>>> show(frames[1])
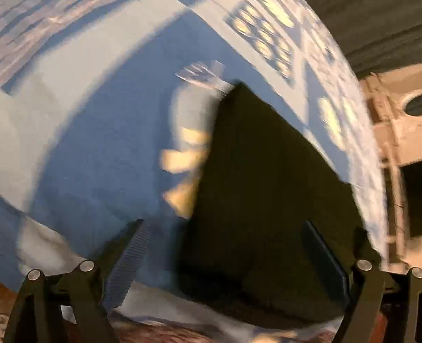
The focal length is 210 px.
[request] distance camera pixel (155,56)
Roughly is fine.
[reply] About 15 centimeters.
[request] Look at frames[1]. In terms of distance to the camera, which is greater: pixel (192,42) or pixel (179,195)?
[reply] The farther one is pixel (192,42).
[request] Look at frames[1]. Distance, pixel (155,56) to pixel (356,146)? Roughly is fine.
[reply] roughly 65 centimeters
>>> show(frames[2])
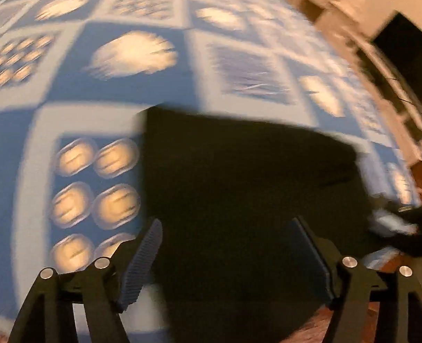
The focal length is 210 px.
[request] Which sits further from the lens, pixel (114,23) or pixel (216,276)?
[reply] Pixel (114,23) is the more distant one.
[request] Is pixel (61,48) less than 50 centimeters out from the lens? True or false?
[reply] True
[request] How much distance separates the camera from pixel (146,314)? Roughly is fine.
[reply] The camera is 15 centimeters from pixel (146,314).
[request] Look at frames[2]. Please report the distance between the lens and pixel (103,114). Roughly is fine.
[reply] 23 centimeters from the camera.
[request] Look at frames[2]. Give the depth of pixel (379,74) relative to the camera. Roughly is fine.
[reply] Its depth is about 124 centimeters.
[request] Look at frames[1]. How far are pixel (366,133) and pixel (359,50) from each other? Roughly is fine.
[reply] Roughly 249 centimeters in a straight line.
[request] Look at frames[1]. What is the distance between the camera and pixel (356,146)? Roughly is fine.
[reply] I'd say 56 centimeters.
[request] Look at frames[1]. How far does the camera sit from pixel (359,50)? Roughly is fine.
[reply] Close to 218 centimeters.
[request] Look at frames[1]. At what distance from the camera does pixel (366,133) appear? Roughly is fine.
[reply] 85 centimeters from the camera.
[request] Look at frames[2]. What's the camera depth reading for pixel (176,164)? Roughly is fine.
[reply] 21 centimeters or so.
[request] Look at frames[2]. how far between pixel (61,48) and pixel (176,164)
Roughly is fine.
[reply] The distance is about 30 centimeters.
